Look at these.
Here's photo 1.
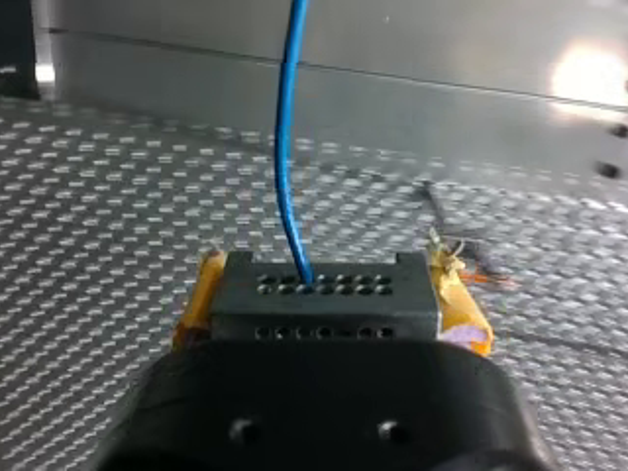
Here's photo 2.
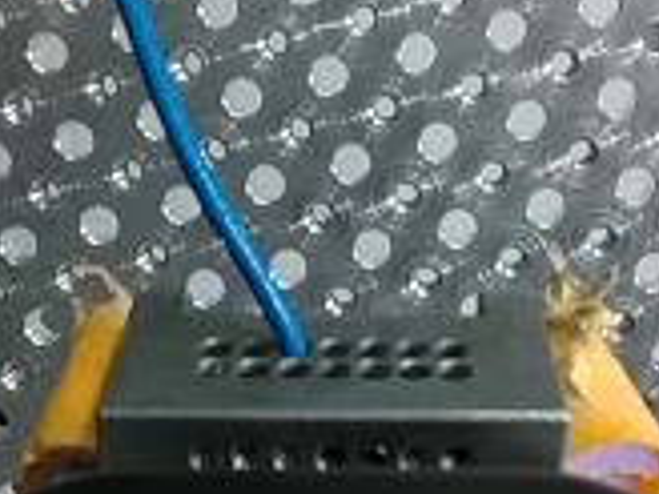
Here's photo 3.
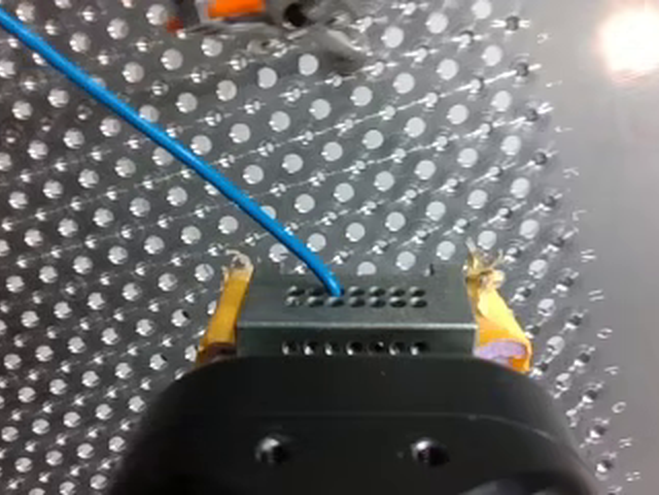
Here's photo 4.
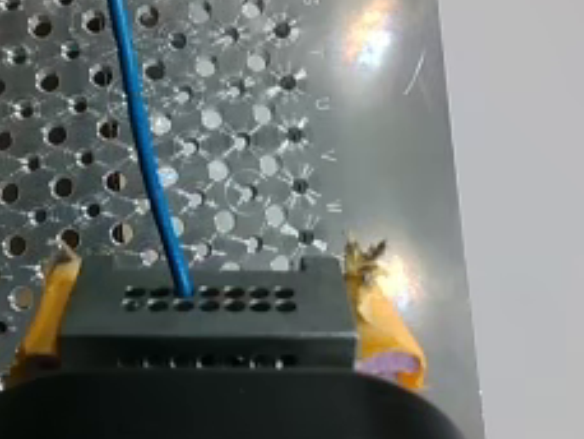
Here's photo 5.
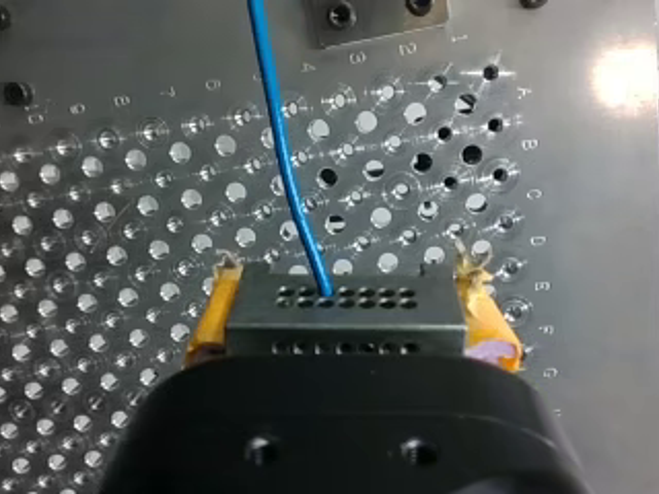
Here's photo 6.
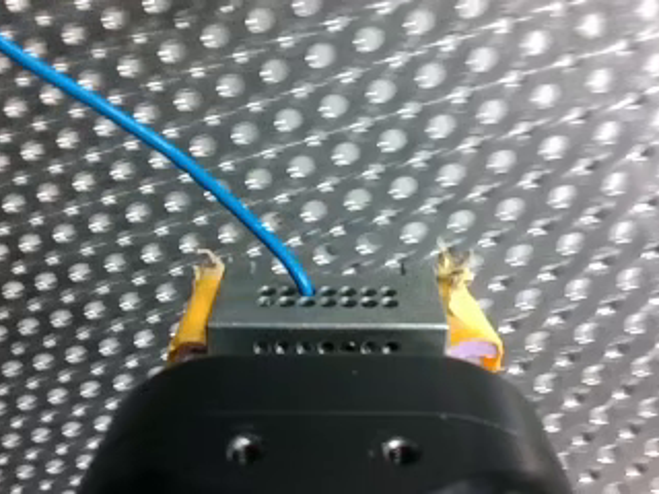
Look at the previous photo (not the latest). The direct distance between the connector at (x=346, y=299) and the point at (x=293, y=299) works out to 1.1 centimeters.
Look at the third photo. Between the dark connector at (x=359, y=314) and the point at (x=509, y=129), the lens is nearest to the dark connector at (x=359, y=314).
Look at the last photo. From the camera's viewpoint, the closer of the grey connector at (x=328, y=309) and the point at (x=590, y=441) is the grey connector at (x=328, y=309).
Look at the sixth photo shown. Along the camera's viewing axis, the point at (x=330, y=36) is 24.7 centimeters out.
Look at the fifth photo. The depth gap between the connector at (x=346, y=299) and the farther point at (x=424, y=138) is 13.0 centimeters.
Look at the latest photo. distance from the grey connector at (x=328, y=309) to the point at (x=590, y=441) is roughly 21.3 centimeters
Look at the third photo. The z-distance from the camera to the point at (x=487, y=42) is 26.9 centimeters.
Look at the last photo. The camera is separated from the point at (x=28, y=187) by 29.4 centimeters.
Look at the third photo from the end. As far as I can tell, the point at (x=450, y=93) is 32.2 centimeters from the camera.
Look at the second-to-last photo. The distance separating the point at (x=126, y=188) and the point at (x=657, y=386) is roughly 24.6 centimeters.
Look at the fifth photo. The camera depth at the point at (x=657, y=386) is 26.3 centimeters.
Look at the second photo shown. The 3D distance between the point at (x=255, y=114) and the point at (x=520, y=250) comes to 6.7 centimeters.
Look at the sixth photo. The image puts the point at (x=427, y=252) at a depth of 26.4 centimeters.
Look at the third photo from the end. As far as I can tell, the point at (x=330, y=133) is 30.3 centimeters from the camera.
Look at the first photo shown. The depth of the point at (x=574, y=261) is 45.4 centimeters.
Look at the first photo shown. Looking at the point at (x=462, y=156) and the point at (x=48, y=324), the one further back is the point at (x=48, y=324).
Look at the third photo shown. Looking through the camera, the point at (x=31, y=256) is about 33.1 centimeters away.
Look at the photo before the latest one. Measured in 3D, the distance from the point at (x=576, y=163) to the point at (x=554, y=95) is 2.8 centimeters.
